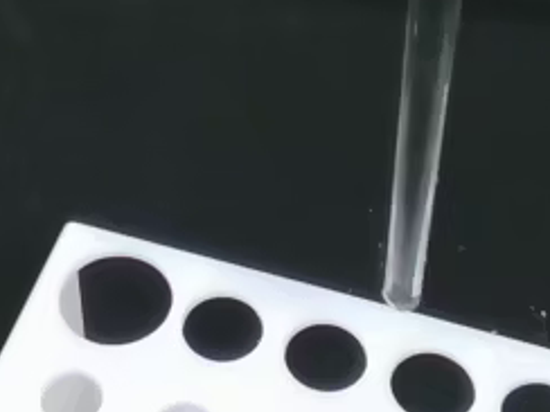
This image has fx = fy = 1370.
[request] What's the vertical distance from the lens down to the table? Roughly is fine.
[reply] 40 cm
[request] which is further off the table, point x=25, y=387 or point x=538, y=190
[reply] point x=25, y=387
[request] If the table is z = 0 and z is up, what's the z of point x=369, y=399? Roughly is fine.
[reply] 9 cm
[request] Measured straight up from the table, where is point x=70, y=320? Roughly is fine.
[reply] 9 cm
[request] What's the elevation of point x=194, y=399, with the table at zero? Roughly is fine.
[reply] 9 cm
